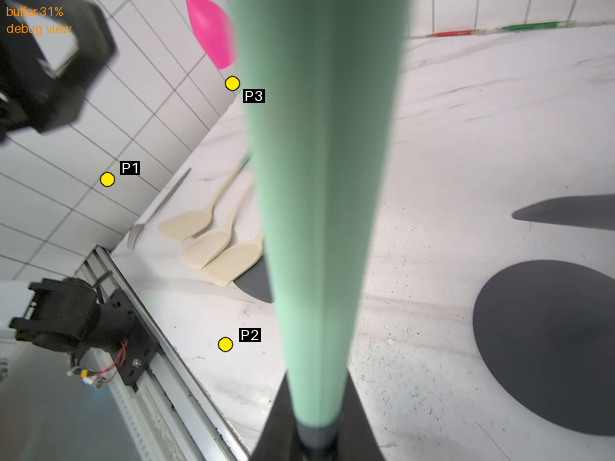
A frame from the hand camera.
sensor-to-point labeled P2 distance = 38.3 centimetres
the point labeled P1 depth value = 64.8 centimetres
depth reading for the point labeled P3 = 80.3 centimetres
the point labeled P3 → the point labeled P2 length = 72.5 centimetres
